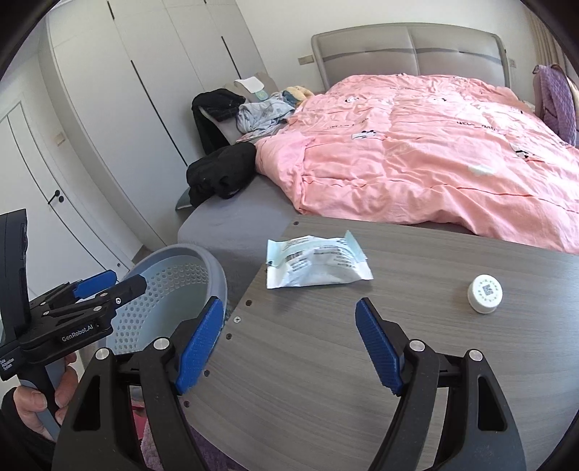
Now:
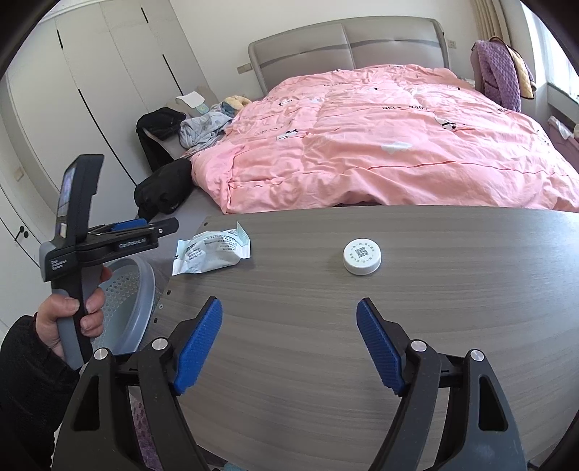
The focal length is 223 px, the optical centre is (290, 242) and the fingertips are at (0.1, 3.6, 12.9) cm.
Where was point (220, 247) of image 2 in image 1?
[334, 261]
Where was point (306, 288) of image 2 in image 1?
[432, 322]
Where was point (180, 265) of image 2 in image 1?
[278, 276]
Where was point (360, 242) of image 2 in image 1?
[485, 278]
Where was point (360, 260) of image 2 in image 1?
[487, 299]
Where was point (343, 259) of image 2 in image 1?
[470, 295]
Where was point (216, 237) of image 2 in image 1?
[331, 248]
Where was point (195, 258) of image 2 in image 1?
[299, 269]
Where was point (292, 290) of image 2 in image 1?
[418, 323]
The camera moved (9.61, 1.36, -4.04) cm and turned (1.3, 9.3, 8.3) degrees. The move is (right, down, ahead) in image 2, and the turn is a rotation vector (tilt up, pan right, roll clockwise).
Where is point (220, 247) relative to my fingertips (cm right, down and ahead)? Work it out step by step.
Match in image 1: (334, 261)
Lens distortion: small
With the camera's turn undone = (334, 261) rotated by (-1.3, -9.3, -8.3) degrees = (300, 262)
Parallax in x = 300 - 220 = 80 px
Pixels from centre = 300 - 290 = 10 px
Depth = (focal length * move right - pixels from centre * move ahead) / parallax = (223 * 9.61 - 10 * (-4.04)) / 80 = (2143.03 - (-40.4)) / 80 = 2183.43 / 80 = 27.3 cm
Right of the camera ≈ -8.7 cm
Down from the camera ≈ 0.7 cm
Offset = (right, down, depth) - fingertips = (-8.7, 0.7, 27.3) - (0.1, 3.6, 12.9) = (-8.8, -2.9, 14.4) cm
If I closed now, would that point be between the fingertips? no
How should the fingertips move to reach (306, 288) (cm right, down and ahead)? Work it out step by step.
Match in image 1: (432, 322)
Lens distortion: too large to triangulate
Depth ≈ 22.2 cm
Right of the camera = (x - centre x) * depth / focal length = (306 - 290) * 22.2 / 223 = 1.6 cm
Down from the camera = (y - centre y) * depth / focal length = (288 - 242) * 22.2 / 223 = 4.6 cm
Offset = (right, down, depth) - fingertips = (1.6, 4.6, 22.2) - (0.1, 3.6, 12.9) = (1.5, 1.0, 9.3) cm
If I closed now, would that point be between the fingertips? no
